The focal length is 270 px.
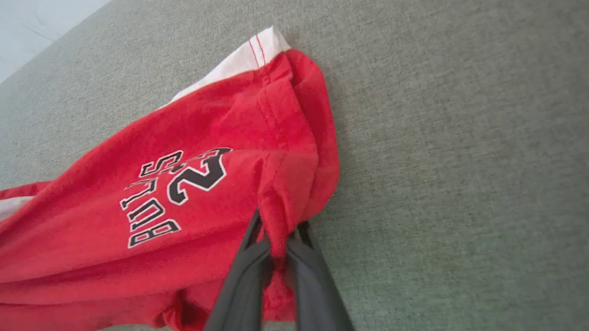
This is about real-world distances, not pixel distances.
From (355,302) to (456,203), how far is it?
0.190 ft

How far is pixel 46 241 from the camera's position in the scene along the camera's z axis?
0.156m

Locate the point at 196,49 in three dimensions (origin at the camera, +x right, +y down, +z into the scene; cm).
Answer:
(-7.3, -8.6, 20.8)

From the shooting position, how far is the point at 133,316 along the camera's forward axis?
0.140 meters

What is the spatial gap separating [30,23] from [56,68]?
314mm

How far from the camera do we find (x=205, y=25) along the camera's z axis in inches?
8.62

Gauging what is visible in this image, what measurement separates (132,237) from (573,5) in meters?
0.234

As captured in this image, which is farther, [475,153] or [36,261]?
[36,261]

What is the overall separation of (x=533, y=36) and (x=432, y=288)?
0.394 ft

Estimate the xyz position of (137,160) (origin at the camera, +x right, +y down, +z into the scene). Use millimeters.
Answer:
(-93, -3, 158)

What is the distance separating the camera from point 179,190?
12.9cm

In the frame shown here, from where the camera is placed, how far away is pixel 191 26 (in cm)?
22.6

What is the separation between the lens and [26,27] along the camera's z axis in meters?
0.506

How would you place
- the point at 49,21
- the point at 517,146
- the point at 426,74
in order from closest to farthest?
1. the point at 517,146
2. the point at 426,74
3. the point at 49,21

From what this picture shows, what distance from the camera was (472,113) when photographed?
124 millimetres

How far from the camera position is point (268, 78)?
0.153 m

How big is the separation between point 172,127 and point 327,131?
0.285ft

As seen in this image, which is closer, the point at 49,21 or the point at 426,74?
the point at 426,74

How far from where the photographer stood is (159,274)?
13.0 centimetres

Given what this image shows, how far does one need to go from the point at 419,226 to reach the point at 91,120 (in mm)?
262

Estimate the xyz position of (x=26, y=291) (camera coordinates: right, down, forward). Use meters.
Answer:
(-0.176, 0.082, 0.158)

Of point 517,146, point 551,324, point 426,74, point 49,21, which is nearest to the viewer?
point 551,324
